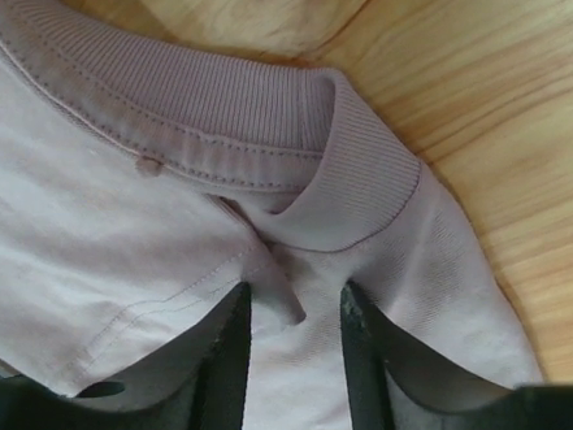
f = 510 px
[INFO] camera depth of the spot at (x=329, y=270): 0.146 m
[INFO] distance camera to the spot at (x=194, y=174): 0.114 m
[INFO] straight-line distance the spot at (x=194, y=174) to the spot at (x=543, y=5): 0.077 m
